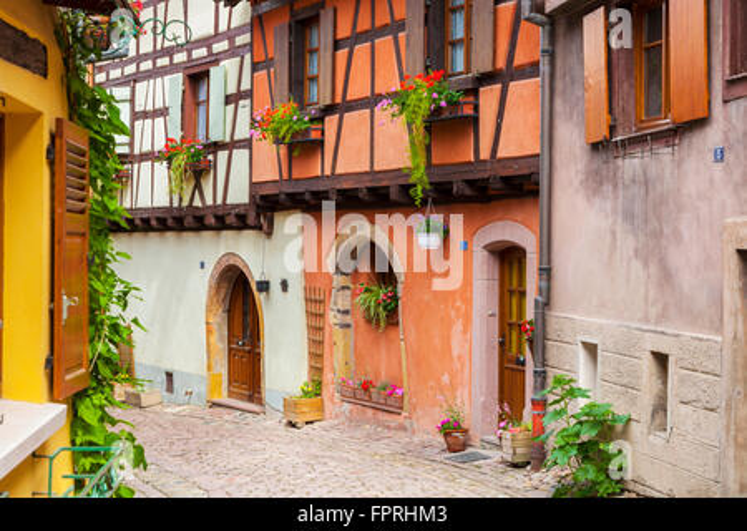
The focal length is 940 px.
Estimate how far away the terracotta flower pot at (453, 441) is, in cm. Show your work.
Edges: (443, 441), (467, 441)
True size ≈ 23.5 cm
Size in the image = 467 - 443 = 24 px
Depth = focal length × true size / size in the image = 940 × 23.5 / 24 = 920.4 cm
